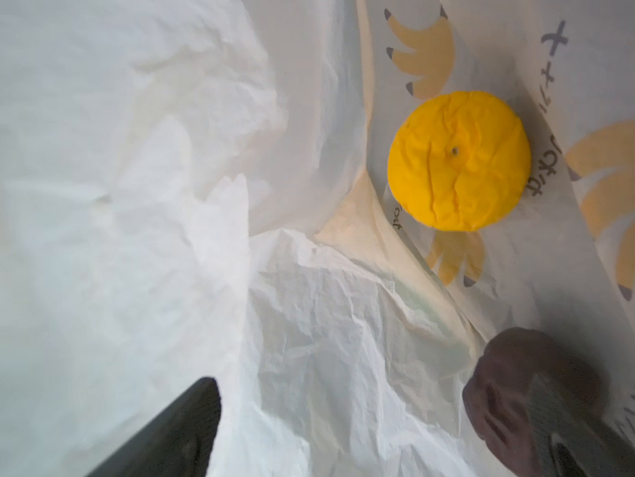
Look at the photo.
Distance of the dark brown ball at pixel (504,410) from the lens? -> 5.4 inches.
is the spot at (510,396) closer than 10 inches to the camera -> Yes.
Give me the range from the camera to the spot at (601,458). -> 2.4 inches.
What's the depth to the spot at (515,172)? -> 4.9 inches.
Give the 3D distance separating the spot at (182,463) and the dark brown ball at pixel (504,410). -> 5.1 inches.
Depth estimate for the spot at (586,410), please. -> 2.9 inches.
